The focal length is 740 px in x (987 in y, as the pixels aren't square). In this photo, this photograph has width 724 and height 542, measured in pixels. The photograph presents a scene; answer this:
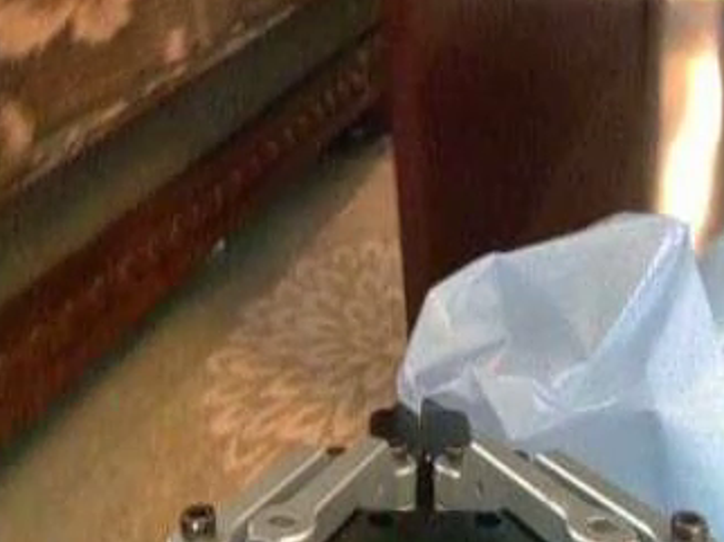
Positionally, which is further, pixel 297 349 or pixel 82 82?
pixel 297 349

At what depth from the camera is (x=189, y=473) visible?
2.482 ft

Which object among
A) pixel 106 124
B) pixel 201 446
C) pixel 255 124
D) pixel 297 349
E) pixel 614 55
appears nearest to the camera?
pixel 106 124

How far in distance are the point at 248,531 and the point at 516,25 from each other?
26.73 inches

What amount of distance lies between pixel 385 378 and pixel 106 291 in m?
0.307

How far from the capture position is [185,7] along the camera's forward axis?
2.385 feet

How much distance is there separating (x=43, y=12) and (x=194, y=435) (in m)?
0.362

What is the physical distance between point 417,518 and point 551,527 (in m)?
0.027

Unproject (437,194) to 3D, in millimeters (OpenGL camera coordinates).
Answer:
(65, 50, -628)

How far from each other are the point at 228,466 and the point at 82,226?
238 millimetres

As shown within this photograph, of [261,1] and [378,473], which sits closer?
[378,473]

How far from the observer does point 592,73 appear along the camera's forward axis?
101.6 centimetres

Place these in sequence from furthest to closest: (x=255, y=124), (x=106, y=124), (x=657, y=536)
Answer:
(x=255, y=124), (x=106, y=124), (x=657, y=536)

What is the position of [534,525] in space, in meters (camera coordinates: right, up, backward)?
(0.033, -0.036, -0.144)

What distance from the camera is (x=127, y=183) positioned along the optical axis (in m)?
0.804

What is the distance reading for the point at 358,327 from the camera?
906mm

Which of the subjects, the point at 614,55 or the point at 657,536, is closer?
the point at 657,536

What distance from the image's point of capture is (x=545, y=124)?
85.2 cm

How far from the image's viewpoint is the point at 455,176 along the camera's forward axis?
65.1 centimetres

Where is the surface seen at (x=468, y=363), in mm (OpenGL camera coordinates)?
(31, -19, -213)

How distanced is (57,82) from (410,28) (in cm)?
29.6

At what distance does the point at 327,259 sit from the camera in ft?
3.393

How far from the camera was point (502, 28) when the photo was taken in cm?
72.1
